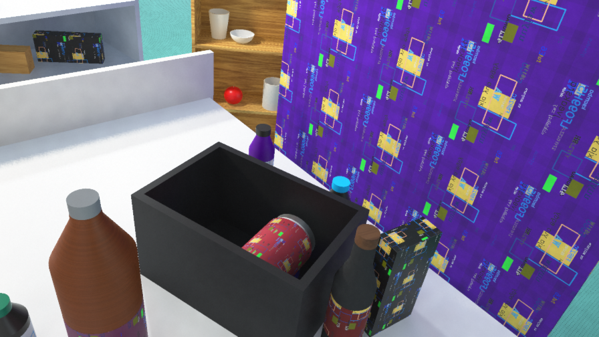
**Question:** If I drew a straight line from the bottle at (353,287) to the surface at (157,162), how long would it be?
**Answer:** Approx. 61.3 centimeters.

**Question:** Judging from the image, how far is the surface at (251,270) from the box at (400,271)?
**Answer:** Approx. 21.4 centimeters.

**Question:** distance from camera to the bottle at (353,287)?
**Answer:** Approx. 60.3 centimeters.

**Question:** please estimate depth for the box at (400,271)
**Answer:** Approx. 65.5 centimeters.

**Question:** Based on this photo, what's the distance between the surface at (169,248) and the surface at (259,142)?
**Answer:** Approx. 29.9 centimeters.

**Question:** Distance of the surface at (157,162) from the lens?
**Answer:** Approx. 104.2 centimeters.

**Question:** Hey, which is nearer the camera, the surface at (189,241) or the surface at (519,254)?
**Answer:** The surface at (189,241).

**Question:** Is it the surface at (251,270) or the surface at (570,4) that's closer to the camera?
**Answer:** The surface at (251,270).

